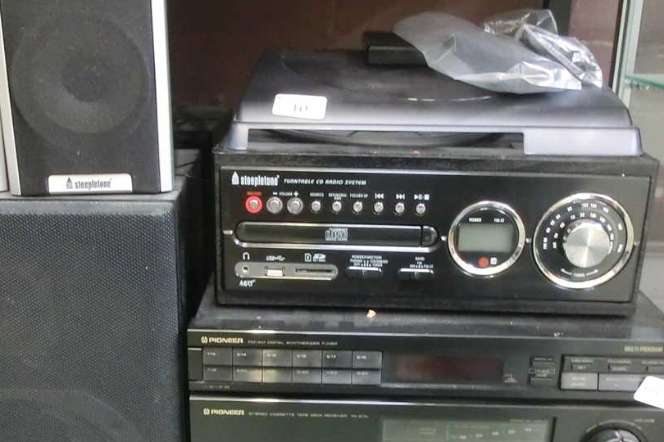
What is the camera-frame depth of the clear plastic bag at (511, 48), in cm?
75.1
